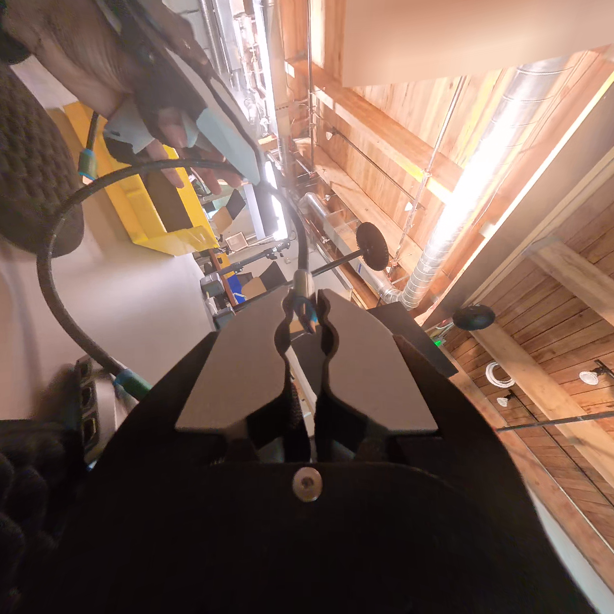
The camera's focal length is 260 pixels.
Operator: please estimate depth for the grey tabletop near (x=139, y=299)
Options: 317 millimeters | 745 millimeters | 207 millimeters | 486 millimeters
Robot: 317 millimeters
Operator: distance from camera to pixel (x=526, y=154)?
Options: 2160 millimeters | 3814 millimeters
Robot: 2160 millimeters
Operator: Which is nearer to the camera, would you say: the switch near (x=90, y=398) or pixel (x=101, y=21)?
Options: the switch near (x=90, y=398) | pixel (x=101, y=21)
Robot: the switch near (x=90, y=398)
Operator: How much distance separates the camera from pixel (x=605, y=365)?
Options: 4775 millimeters | 1136 millimeters | 2329 millimeters
Robot: 2329 millimeters
